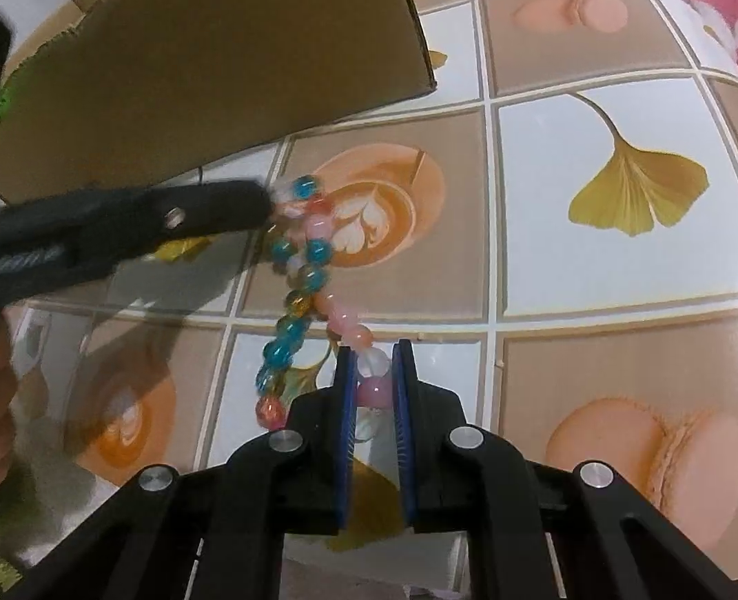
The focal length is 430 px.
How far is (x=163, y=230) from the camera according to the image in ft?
0.335

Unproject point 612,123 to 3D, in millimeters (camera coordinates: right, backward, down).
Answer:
(92, -130, -64)

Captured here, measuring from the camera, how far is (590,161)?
0.428ft

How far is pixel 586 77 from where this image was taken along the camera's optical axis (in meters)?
0.142

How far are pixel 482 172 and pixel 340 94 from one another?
0.250 ft

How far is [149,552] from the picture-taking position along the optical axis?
0.171ft

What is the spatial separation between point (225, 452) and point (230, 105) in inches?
5.93

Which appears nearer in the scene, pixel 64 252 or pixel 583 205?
pixel 64 252

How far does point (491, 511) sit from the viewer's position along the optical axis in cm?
6.3

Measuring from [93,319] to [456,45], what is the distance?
0.808ft

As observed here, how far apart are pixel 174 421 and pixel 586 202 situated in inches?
6.89

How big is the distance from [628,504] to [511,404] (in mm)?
57

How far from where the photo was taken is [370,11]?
0.451 ft

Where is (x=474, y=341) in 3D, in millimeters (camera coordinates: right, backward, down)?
(33, -128, 13)

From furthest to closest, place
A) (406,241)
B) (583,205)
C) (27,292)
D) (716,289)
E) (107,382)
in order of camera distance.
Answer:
(107,382) > (406,241) > (583,205) > (716,289) > (27,292)

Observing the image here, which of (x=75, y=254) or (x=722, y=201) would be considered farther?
(x=722, y=201)

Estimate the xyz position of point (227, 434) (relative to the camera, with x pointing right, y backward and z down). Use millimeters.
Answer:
(-52, -144, 50)

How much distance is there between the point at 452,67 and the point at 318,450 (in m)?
0.180

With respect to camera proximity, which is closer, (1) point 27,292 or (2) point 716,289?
(1) point 27,292

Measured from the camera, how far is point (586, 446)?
0.103 metres

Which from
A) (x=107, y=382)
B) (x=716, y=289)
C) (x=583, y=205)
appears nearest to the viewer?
(x=716, y=289)

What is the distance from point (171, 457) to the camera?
148mm

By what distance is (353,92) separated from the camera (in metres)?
0.175
